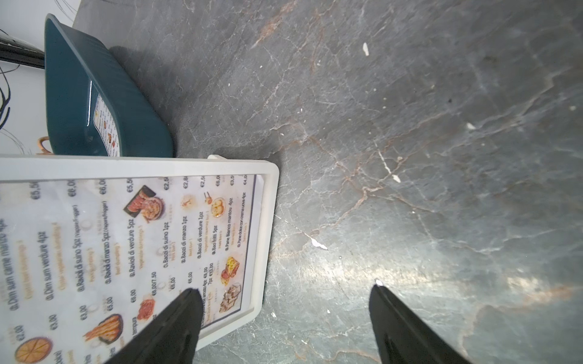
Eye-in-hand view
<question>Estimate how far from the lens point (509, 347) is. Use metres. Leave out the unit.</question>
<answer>0.122</answer>
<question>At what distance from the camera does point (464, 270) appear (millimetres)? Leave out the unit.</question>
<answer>130</answer>
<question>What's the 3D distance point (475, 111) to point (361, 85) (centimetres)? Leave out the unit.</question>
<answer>7.0</answer>
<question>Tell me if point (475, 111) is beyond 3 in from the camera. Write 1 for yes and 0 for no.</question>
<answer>1</answer>
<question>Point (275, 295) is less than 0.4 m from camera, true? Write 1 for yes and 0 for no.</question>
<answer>1</answer>
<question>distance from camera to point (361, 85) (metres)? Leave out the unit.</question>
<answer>0.152</answer>
